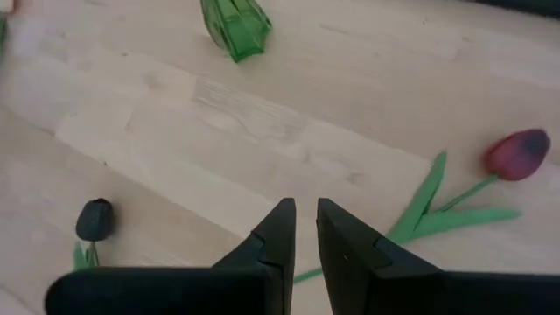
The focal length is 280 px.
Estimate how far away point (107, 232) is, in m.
0.306
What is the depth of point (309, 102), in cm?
29.1
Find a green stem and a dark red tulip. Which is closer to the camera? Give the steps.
Green stem: at (493, 178), depth ≈ 24.3 cm
Dark red tulip: at (514, 157), depth ≈ 21.7 cm
Compare the depths: 21.7 < 24.3
Answer: dark red tulip
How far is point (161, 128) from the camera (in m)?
0.327
